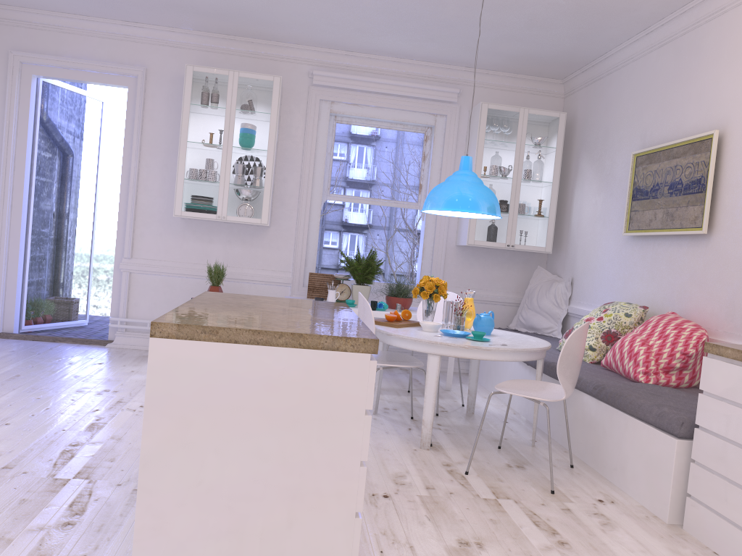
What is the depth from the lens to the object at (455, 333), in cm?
396.3
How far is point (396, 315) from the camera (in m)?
4.256
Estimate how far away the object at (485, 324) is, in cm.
419.1
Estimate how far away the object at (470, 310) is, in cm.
434.5
